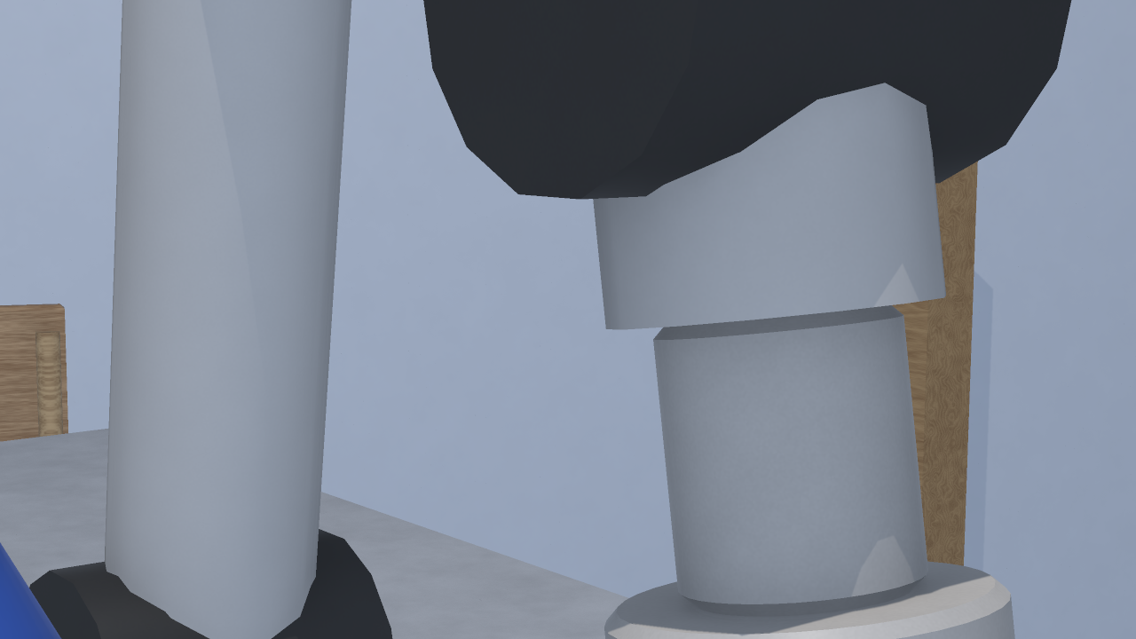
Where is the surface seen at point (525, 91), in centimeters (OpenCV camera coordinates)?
(-0.8, -4.4, 35.5)

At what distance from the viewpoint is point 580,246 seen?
2.79 metres

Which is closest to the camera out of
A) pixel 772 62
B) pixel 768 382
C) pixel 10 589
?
pixel 772 62

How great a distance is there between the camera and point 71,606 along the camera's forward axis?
0.58m

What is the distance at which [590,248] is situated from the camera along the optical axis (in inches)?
109.98

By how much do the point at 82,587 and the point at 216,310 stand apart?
0.10 metres

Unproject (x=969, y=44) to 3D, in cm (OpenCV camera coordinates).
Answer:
(7.8, -5.3, 35.6)

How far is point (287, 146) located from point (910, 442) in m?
0.25

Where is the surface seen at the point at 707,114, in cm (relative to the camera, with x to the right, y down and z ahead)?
(2.5, -3.7, 32.9)

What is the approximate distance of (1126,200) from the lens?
3.05m

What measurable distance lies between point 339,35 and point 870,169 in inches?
10.10

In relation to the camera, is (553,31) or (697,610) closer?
(553,31)

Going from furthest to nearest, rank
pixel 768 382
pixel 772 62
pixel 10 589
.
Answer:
pixel 10 589 → pixel 768 382 → pixel 772 62

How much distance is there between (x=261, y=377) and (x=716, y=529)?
244 millimetres

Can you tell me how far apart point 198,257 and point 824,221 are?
26.4 centimetres

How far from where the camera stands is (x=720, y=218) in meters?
0.34

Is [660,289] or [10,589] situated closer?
[660,289]

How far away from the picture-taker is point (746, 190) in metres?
0.34

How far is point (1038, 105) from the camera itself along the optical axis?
117.24 inches

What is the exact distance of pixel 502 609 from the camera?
1.31m

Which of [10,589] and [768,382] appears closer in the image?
[768,382]

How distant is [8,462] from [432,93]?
1073mm

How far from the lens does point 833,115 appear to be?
0.34 m
